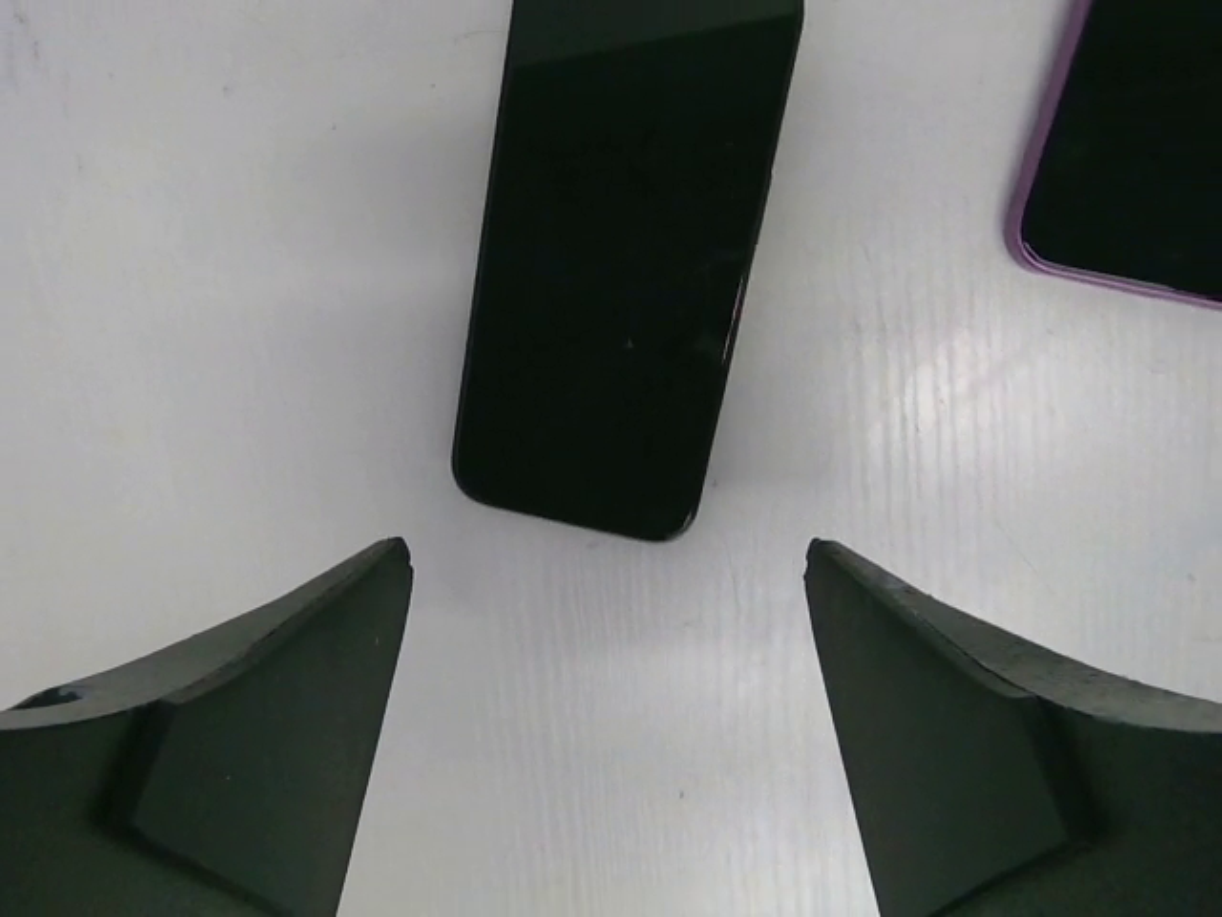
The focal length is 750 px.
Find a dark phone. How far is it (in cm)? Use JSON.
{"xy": [1117, 205], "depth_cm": 17.7}
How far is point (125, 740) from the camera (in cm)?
6.4
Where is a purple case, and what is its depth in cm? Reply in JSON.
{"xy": [1041, 119], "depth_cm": 17.9}
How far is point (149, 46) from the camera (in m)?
0.207
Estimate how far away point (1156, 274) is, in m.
0.179
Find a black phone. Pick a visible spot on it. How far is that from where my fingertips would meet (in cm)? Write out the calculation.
Where the fingertips would meet: at (607, 557), depth ≈ 14.9 cm
Black phone: at (642, 106), depth ≈ 18.9 cm
Ahead = object depth - fingertip depth = 18.9 - 14.9 = 4.0 cm
Right of the fingertips ≈ 0.8 cm
Down from the fingertips ≈ -10.9 cm
Straight-line distance = √(ahead² + right² + down²) = √(4.0² + 0.8² + (-10.9)²) = 11.6 cm
